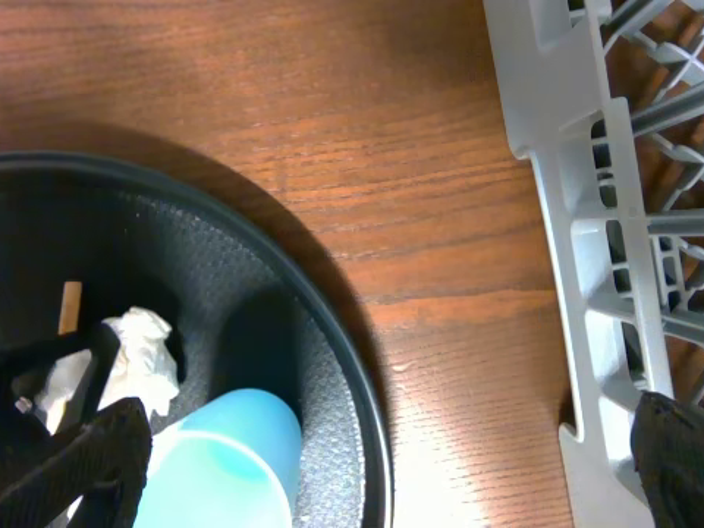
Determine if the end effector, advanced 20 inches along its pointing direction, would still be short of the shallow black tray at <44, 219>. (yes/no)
No.
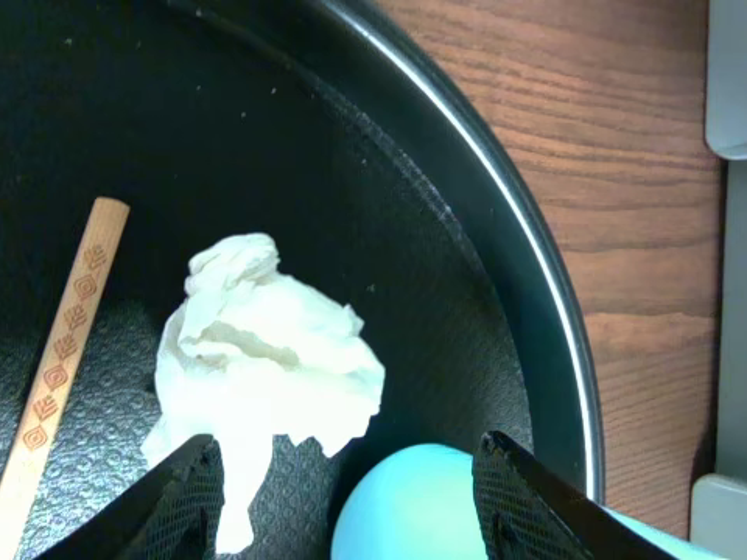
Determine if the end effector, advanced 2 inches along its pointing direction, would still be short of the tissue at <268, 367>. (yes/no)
No.
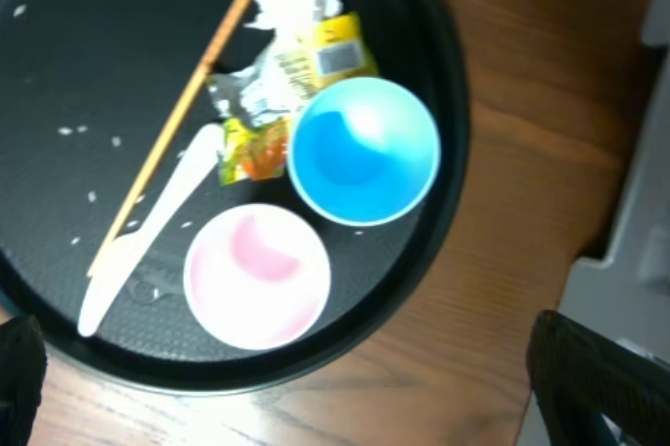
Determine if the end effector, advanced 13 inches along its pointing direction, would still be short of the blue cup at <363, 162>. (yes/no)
No.
